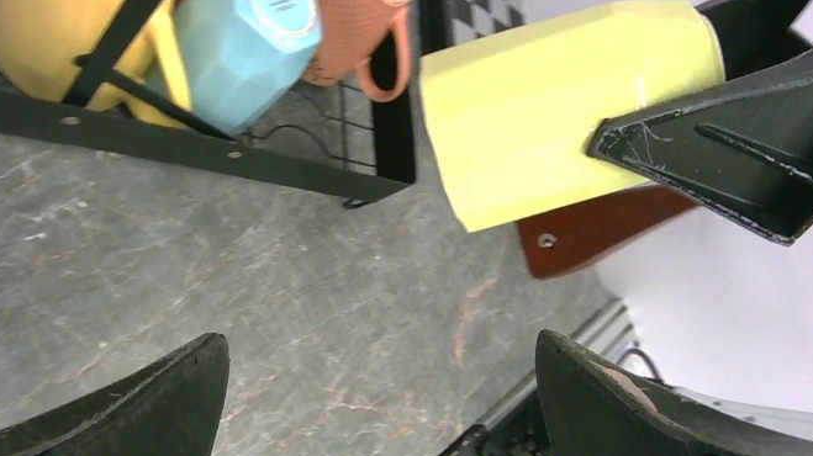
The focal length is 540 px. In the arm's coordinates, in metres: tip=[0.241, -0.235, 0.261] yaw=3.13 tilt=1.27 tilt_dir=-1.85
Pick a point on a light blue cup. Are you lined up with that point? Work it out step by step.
Light blue cup: at (248, 31)
Spot straight below the gripper: (123, 394)
Error right in the picture ≈ 0.003 m
Error up in the picture ≈ 0.184 m
Picture right, in the arm's axes = (cos(yaw), sin(yaw)) = (cos(3.13), sin(3.13)) = (-1.000, 0.012)
Picture up, in the arm's axes = (-sin(yaw), cos(yaw)) = (-0.012, -1.000)
Move = error right * picture right + error up * picture up = 0.003 * (-1.000, 0.012) + 0.184 * (-0.012, -1.000) = (-0.005, -0.184) m
Goal = tip + move = (0.241, -0.235) + (-0.005, -0.184) = (0.236, -0.419) m
Distance to move = sqrt((-0.005)^2 + (-0.184)^2) = 0.184 m
Lined up (within 0.02 m)? 0.184 >= 0.02, so no
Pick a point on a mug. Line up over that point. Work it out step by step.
Mug: at (357, 19)
Spot straight below the gripper: (123, 394)
Error right in the picture ≈ 0.093 m
Error up in the picture ≈ 0.261 m
Picture right, in the arm's axes = (cos(yaw), sin(yaw)) = (cos(3.13), sin(3.13)) = (-1.000, 0.012)
Picture up, in the arm's axes = (-sin(yaw), cos(yaw)) = (-0.012, -1.000)
Move = error right * picture right + error up * picture up = 0.093 * (-1.000, 0.012) + 0.261 * (-0.012, -1.000) = (-0.096, -0.260) m
Goal = tip + move = (0.241, -0.235) + (-0.096, -0.260) = (0.145, -0.495) m
Distance to move = sqrt((-0.096)^2 + (-0.260)^2) = 0.277 m
Lined up already (within 0.02 m)? 0.277 >= 0.02, so no
